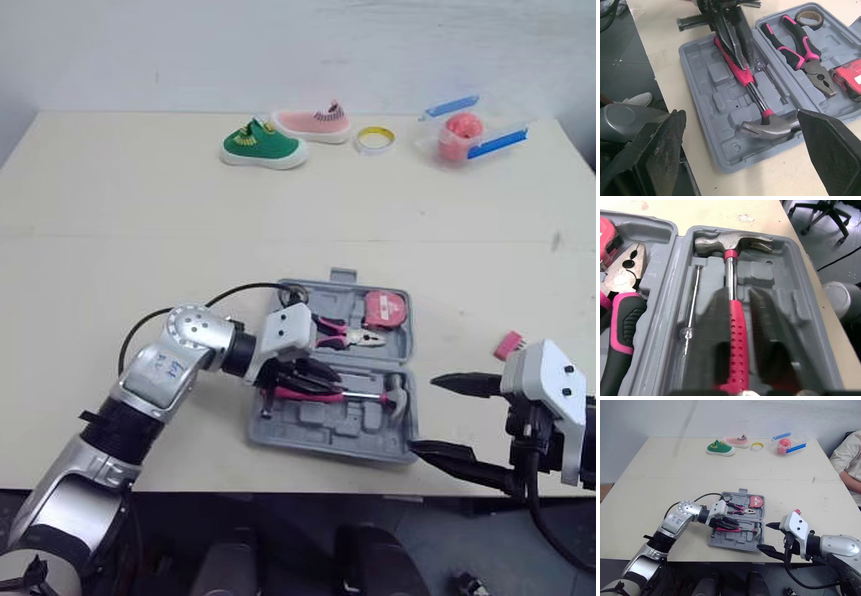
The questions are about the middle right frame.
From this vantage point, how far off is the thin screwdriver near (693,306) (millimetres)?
Looks like 123 mm.
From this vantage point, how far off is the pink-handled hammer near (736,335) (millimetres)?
Looks like 95 mm.
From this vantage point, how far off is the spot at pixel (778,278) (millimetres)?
Looks like 158 mm.
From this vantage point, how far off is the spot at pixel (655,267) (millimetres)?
Looks like 132 mm.
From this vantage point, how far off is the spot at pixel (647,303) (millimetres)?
Looks like 115 mm.
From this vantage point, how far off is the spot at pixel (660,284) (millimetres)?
Looks like 123 mm.
